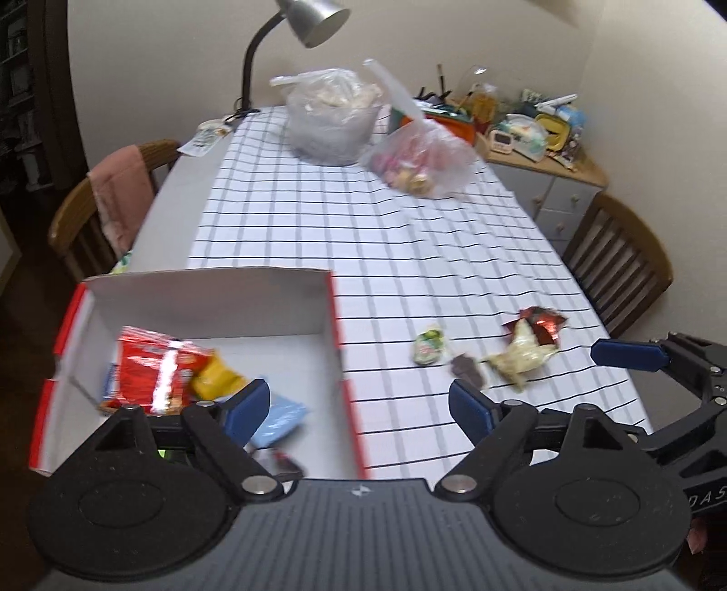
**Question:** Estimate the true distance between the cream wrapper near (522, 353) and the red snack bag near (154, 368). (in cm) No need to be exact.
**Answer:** 41cm.

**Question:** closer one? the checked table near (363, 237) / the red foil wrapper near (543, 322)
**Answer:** The red foil wrapper.

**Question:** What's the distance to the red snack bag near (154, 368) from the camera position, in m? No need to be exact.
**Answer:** 0.28m.

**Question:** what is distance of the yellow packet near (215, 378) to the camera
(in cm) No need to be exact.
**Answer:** 33cm.

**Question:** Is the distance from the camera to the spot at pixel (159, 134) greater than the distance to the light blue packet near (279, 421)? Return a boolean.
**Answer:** True

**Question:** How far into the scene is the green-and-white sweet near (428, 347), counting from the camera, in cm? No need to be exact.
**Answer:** 41cm.

